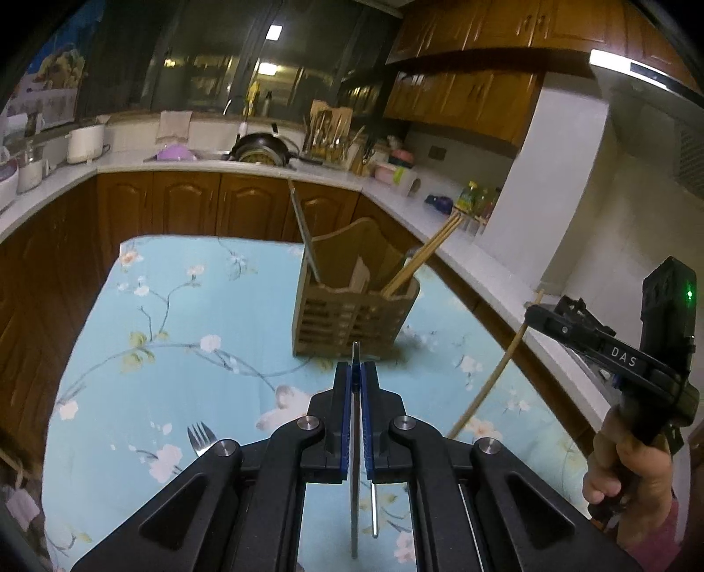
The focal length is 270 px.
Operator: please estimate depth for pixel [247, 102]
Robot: 127.6 cm
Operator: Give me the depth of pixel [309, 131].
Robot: 140.4 cm
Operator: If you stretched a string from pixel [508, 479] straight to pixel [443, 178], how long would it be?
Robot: 182.4 cm
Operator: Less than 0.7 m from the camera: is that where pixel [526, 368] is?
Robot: yes
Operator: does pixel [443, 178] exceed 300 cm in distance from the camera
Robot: no
